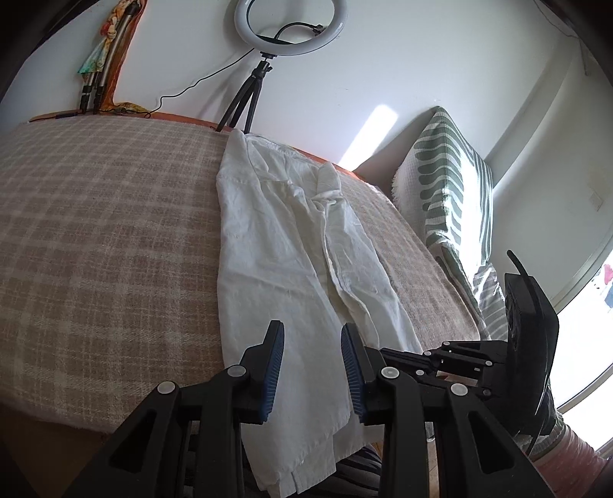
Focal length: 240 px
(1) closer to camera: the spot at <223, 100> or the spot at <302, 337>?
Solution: The spot at <302, 337>.
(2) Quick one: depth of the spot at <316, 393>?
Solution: 0.156 metres.
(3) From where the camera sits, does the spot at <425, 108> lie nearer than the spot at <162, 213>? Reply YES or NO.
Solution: NO.
